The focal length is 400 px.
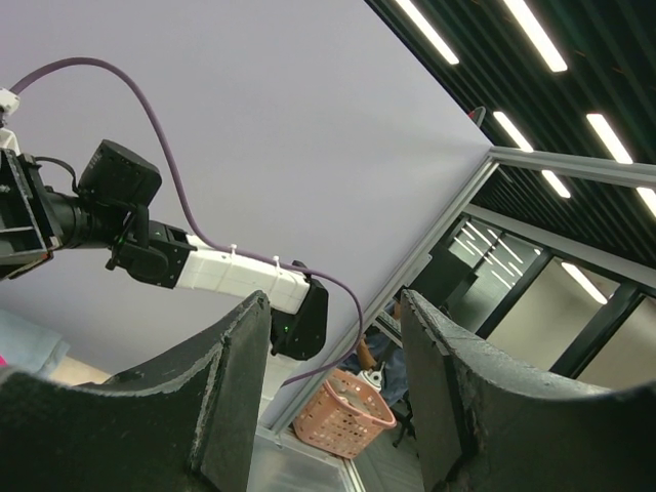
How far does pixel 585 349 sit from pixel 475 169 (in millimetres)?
3720

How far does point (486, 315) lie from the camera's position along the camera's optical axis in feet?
15.27

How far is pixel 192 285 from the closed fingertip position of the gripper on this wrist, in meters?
0.39

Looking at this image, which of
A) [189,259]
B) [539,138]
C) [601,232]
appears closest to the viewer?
[189,259]

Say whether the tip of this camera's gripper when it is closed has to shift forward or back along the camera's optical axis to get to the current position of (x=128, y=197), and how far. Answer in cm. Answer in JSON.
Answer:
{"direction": "forward", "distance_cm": 28.0}

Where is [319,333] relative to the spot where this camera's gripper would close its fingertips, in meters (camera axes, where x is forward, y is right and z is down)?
(0.451, -0.022, 0.111)

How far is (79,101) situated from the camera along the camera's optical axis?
2.330 feet

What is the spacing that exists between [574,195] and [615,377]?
173.4cm

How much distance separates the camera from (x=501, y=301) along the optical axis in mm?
4586

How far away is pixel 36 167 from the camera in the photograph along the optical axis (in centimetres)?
36.8

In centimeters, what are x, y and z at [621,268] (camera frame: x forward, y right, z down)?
(387.1, 282.0, 20.8)

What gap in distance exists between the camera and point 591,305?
4.01 metres

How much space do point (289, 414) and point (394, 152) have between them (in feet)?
2.36

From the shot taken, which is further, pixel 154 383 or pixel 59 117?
pixel 59 117

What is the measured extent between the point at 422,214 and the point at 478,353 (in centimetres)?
93.7

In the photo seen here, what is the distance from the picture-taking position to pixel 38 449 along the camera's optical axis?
39mm

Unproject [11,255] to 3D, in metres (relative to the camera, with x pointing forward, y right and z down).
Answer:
(0.311, -0.253, 0.007)

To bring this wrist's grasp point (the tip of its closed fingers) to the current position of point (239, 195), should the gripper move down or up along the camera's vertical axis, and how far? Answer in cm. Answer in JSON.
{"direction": "up", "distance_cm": 12.7}

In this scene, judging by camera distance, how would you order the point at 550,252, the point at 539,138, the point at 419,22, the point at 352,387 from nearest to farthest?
1. the point at 352,387
2. the point at 419,22
3. the point at 539,138
4. the point at 550,252

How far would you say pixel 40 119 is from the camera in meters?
0.70

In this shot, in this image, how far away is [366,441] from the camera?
1.17 m

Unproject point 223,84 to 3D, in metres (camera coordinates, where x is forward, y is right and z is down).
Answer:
(0.762, -0.209, -0.310)

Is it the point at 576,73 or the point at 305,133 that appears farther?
the point at 576,73

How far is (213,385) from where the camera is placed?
0.08 meters

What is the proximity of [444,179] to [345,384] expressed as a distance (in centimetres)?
72.7

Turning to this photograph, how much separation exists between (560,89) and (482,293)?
2.77 m
